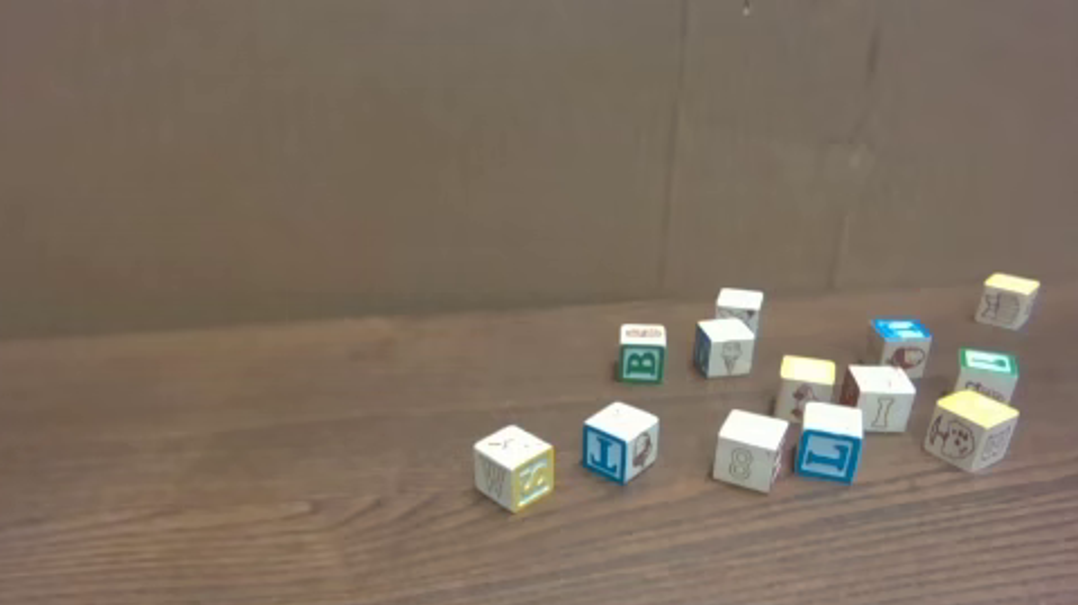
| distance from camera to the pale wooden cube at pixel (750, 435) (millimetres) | 383 |
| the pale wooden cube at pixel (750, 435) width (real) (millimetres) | 33 |
